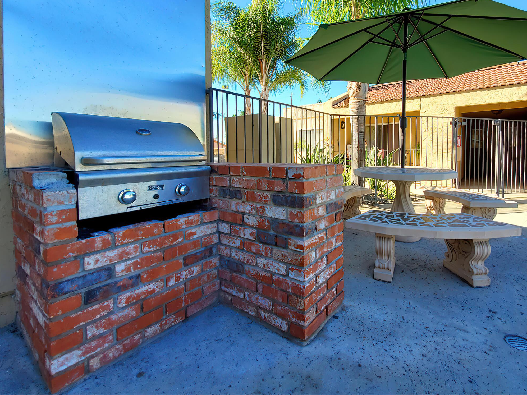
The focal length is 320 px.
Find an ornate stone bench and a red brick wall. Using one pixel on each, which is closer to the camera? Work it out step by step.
Ornate stone bench: at (435, 226), depth ≈ 204.8 cm
Red brick wall: at (281, 242), depth ≈ 153.1 cm
Compare the depths: 153.1 < 204.8
Closer: red brick wall
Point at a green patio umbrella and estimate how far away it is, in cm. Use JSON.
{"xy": [425, 44], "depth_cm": 315.9}
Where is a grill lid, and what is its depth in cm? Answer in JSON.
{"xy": [122, 143], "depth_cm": 148.9}
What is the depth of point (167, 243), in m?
1.57
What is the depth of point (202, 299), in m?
1.74
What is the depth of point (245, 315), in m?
1.70
